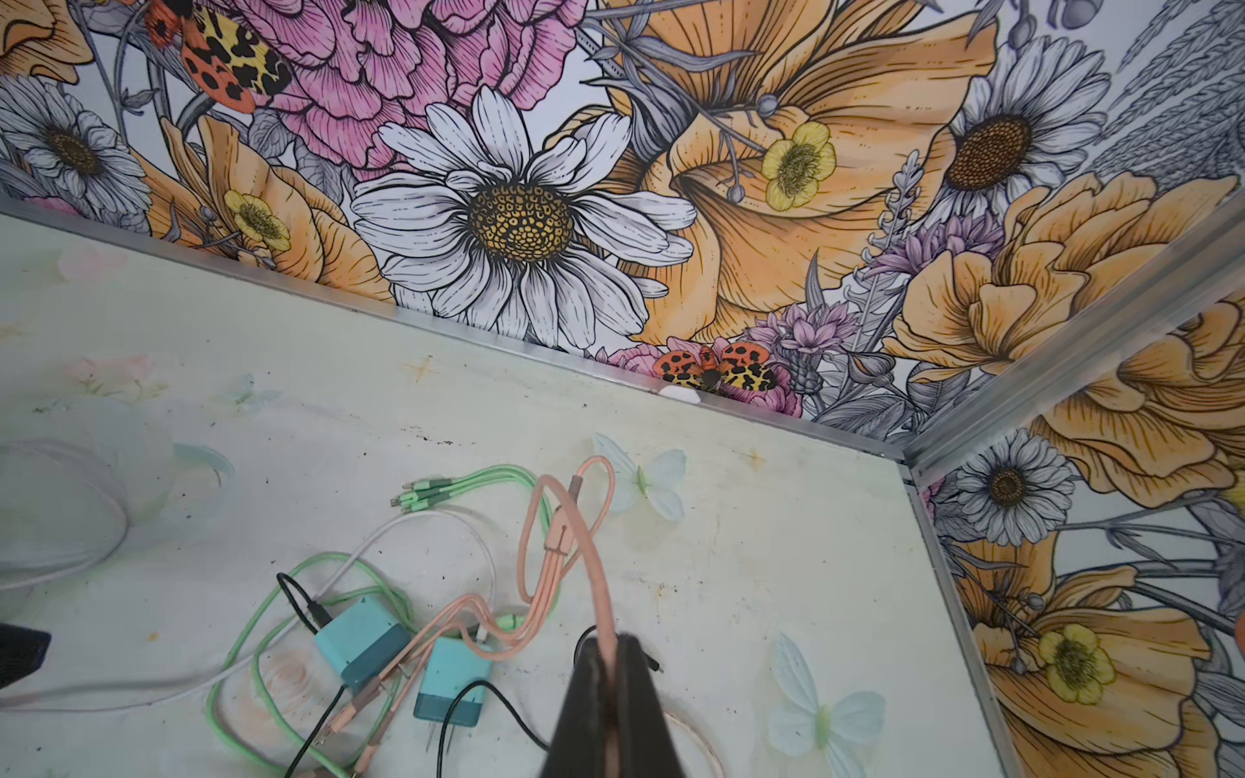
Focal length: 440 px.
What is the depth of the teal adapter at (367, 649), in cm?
29.3
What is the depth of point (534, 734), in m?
0.304
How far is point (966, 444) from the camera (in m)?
0.542
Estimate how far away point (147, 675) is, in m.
0.272
